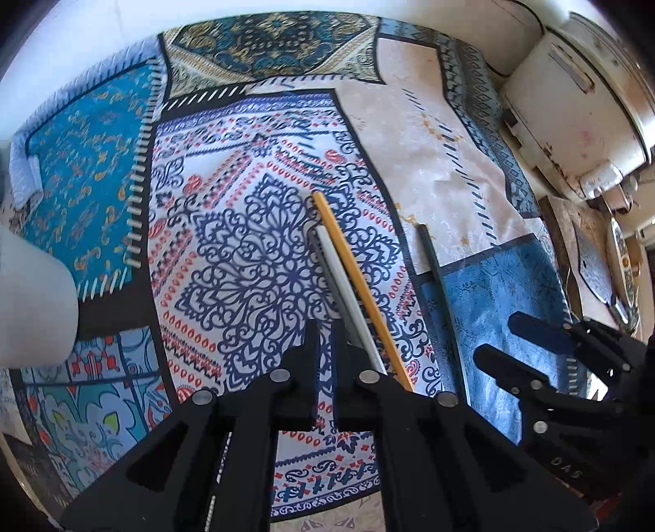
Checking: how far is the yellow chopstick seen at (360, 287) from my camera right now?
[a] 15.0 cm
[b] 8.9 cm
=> [a] 15.0 cm
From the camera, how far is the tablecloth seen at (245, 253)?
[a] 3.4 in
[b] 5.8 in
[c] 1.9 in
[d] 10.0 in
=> [b] 5.8 in
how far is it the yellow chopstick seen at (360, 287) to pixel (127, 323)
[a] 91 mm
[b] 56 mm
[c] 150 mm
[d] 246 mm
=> [c] 150 mm
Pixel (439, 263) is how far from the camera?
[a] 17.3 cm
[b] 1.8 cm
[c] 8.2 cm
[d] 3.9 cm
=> [a] 17.3 cm
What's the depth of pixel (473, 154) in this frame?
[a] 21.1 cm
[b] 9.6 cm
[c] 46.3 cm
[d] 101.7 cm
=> [a] 21.1 cm
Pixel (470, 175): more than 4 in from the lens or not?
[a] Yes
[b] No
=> [a] Yes
